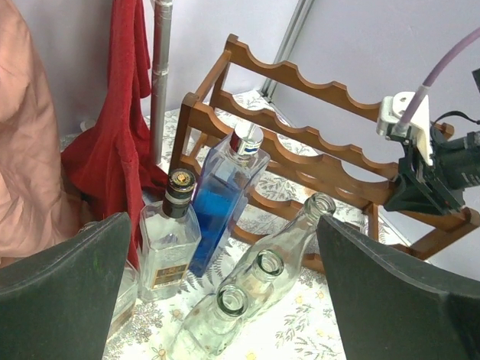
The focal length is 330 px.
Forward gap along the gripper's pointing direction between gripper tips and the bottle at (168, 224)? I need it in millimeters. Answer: 124 millimeters
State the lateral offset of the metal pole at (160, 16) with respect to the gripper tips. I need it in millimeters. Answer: Left: 86 millimeters
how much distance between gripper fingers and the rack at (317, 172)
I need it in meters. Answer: 0.338 meters
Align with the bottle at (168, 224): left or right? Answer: Left
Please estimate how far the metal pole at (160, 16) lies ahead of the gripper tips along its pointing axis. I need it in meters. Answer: 0.337 meters
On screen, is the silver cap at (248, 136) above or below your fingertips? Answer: Above
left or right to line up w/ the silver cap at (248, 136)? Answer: Right
